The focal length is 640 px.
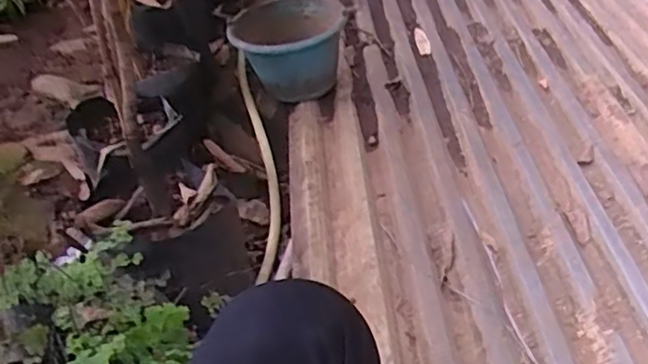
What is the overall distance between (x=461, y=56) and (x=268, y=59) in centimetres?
46.7

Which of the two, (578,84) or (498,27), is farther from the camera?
(498,27)

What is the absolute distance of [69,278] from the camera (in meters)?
0.845

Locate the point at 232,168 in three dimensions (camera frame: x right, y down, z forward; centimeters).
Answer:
(-18.2, -2.6, 133.2)

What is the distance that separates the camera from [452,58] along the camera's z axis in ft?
4.903

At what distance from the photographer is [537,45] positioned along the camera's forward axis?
60.40 inches

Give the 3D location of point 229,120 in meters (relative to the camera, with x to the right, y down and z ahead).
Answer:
(-0.194, -0.127, 1.373)

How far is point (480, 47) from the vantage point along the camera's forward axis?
153.7cm

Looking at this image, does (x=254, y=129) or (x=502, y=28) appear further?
(x=502, y=28)

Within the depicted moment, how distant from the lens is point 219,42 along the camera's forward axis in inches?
63.26

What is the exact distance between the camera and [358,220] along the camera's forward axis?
3.640 feet

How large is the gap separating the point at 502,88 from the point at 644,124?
30.5 cm

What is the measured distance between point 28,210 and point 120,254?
0.469m

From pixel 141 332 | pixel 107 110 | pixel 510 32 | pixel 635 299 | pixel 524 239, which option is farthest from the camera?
pixel 510 32

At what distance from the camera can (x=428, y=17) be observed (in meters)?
1.663

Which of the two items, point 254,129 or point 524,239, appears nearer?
point 524,239

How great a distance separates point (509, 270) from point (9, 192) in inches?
36.97

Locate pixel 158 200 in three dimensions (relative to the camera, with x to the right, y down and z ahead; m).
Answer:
(-0.257, 0.029, 1.038)

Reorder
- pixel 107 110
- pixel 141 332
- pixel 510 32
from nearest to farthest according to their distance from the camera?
pixel 141 332
pixel 107 110
pixel 510 32

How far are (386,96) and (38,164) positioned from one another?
71.0 cm

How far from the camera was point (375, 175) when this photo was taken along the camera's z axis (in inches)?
47.60

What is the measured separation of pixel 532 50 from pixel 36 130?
112.3 centimetres

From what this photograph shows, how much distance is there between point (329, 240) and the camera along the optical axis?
3.544 feet
